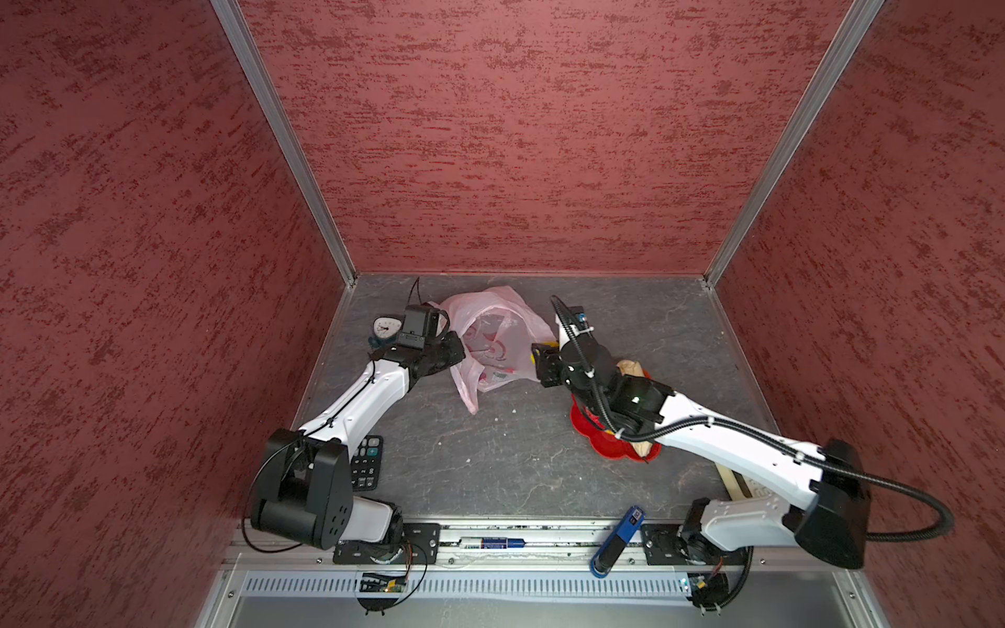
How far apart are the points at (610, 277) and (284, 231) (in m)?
0.937
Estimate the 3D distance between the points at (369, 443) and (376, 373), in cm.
38.1
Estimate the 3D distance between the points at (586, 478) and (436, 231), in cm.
78.0
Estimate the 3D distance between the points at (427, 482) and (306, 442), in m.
0.440
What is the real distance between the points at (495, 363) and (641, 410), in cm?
54.2
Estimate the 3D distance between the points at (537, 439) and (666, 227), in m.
0.718
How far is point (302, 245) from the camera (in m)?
1.009
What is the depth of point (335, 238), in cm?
113.6
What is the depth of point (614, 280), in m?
1.242
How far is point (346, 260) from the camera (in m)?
1.208
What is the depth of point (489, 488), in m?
0.827
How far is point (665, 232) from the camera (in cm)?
114.2
